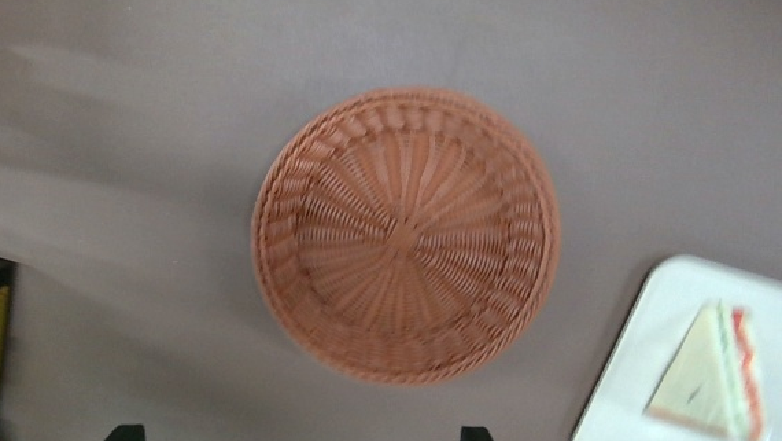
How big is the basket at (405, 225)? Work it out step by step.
Real size ≈ 28.9 cm
Edge pixels: (253, 236), (559, 236)
Size in the image = 559 - 253 = 306 px
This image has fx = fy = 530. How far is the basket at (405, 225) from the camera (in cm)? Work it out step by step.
Depth = focal length · real size / size in the image = 530 · 28.9 / 306 = 50.1 cm
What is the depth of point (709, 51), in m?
0.507
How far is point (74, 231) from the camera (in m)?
0.574
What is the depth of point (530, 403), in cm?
61.2
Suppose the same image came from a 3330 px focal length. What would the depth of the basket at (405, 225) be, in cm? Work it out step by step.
Depth = focal length · real size / size in the image = 3330 · 28.9 / 306 = 314.5 cm
